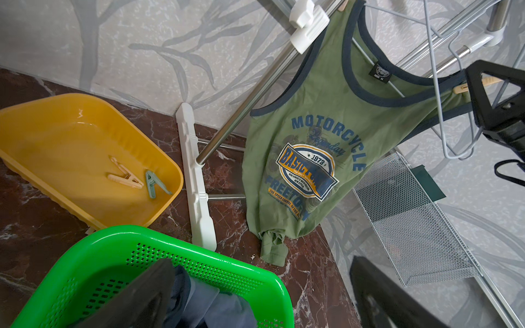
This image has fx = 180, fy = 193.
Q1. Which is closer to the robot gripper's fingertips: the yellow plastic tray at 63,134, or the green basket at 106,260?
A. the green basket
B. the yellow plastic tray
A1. A.

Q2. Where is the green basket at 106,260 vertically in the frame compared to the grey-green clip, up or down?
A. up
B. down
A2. B.

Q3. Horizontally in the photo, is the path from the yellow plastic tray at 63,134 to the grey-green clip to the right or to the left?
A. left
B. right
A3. B.

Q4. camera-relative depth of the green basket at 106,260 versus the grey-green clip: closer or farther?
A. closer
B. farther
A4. A.

